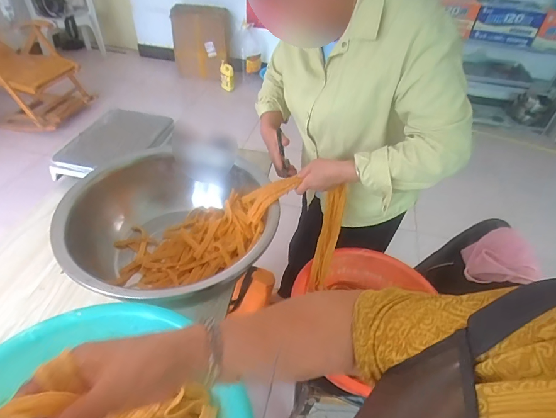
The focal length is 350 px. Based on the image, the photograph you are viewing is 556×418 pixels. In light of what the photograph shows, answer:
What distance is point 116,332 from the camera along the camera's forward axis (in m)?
0.583

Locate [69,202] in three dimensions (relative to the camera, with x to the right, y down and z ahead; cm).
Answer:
(-42.2, -1.3, 71.2)

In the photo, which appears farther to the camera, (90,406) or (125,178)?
(125,178)

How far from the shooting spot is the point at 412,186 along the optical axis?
0.685m

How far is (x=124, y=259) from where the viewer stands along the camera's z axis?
847 millimetres

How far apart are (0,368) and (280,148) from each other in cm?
68.2

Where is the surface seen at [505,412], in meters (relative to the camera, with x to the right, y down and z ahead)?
(0.132, 0.118, 0.204)

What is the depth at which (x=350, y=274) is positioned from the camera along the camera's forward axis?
3.683 feet

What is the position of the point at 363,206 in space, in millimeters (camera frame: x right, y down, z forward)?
(221, -6, 903)

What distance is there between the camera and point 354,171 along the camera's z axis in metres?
0.723

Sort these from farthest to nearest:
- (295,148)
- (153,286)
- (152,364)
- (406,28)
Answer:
(295,148) → (153,286) → (406,28) → (152,364)

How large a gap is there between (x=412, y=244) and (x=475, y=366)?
1.992m

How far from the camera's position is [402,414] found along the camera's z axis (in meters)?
0.259

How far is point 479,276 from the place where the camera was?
0.896 m

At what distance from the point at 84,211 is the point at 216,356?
56.4 cm

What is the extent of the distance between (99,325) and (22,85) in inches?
89.83

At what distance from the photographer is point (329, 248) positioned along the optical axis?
0.948 metres

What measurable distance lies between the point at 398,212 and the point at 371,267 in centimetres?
23.1

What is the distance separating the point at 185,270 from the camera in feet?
2.665

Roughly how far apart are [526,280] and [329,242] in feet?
1.469

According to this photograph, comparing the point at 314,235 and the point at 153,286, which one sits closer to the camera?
the point at 153,286

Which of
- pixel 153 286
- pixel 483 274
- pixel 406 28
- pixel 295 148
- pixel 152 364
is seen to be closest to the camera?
pixel 152 364
